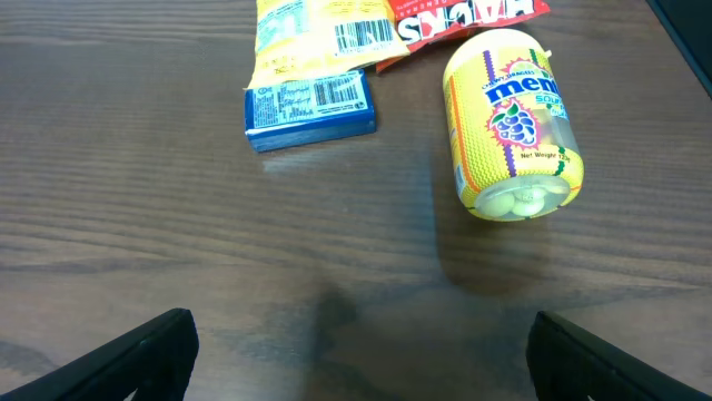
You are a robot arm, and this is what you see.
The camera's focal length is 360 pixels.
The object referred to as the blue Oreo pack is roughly 3.0 inches long.
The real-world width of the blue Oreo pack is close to 1.5 inches.
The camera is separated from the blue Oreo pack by 8.4 inches.
